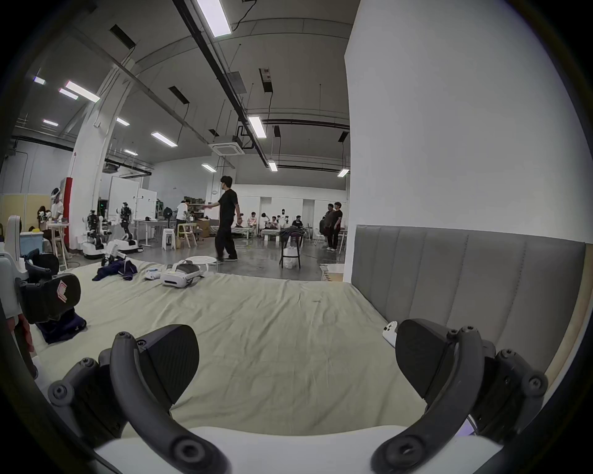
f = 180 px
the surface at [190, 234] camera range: 186 inches.
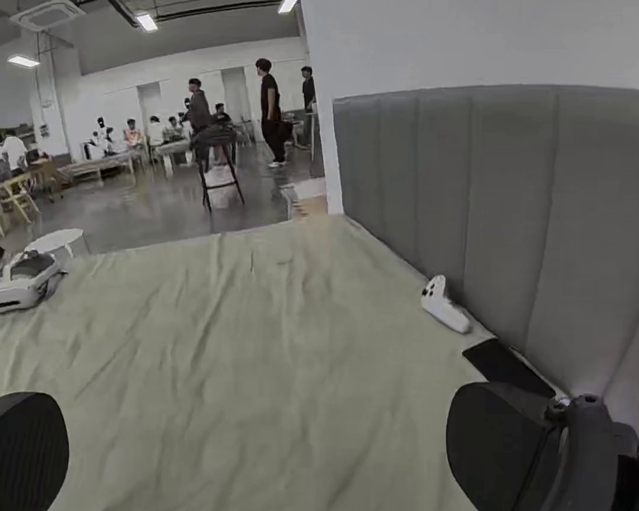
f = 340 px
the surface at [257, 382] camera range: 19 inches.
